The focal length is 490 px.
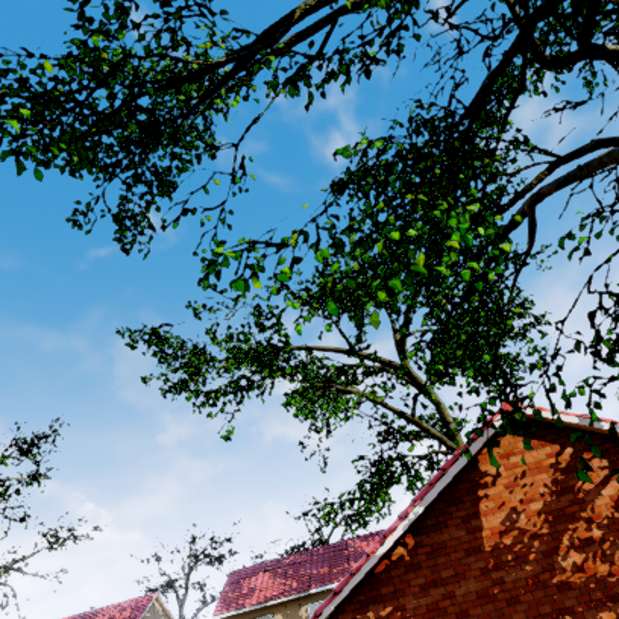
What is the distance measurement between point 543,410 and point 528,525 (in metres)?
2.45

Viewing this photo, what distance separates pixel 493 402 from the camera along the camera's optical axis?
4566mm

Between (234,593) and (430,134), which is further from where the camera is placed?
(234,593)

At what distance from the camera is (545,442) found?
10487 mm

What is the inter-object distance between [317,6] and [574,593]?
10.8 m

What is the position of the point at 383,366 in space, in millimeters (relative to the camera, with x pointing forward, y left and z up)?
(39268, -6012, -4736)

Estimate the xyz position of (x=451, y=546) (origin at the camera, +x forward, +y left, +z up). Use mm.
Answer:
(9709, -2911, -4884)

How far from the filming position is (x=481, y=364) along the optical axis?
98.5ft

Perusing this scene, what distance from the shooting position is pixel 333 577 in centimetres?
3437

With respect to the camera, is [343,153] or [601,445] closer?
[343,153]

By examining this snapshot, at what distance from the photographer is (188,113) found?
775 cm

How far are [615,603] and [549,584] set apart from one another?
1.12m

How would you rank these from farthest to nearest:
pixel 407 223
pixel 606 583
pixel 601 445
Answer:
pixel 601 445
pixel 606 583
pixel 407 223

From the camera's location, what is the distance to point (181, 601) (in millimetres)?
64158

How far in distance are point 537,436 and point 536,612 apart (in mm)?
3449

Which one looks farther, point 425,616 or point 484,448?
point 484,448

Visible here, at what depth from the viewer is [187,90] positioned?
11.6 meters

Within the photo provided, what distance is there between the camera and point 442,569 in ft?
31.2

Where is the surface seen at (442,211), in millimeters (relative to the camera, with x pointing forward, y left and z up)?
(8264, -2245, 1625)

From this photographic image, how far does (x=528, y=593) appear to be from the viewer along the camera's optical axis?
29.7 ft

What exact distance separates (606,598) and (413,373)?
26465 mm

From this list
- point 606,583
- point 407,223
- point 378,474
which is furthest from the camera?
point 378,474

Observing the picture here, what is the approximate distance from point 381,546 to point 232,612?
99.5 ft
